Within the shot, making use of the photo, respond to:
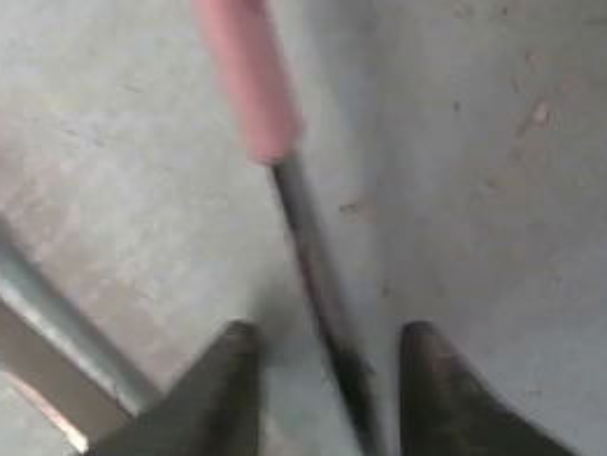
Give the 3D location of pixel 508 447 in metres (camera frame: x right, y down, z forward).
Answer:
(0.020, 0.021, 0.096)

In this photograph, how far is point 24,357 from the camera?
154 millimetres

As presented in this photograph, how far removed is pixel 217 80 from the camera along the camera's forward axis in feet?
0.47

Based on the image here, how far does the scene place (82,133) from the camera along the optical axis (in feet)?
0.48

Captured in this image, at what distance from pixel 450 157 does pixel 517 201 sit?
0.039ft

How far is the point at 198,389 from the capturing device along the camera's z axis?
12.1cm

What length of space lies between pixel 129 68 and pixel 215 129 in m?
0.01

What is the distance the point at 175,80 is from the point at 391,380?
0.06 meters

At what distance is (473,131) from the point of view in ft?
0.47

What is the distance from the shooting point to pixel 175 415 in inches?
4.30

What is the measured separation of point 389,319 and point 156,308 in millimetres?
35

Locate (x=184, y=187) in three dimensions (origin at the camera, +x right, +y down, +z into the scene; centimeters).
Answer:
(-1.7, -0.6, 14.7)

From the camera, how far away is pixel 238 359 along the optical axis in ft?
0.45

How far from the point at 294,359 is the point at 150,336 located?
22 millimetres

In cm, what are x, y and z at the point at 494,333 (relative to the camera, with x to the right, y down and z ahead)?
(2.9, 1.6, 15.1)

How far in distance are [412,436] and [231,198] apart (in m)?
0.04

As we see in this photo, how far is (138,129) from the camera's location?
0.475 ft

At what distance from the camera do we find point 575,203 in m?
0.15
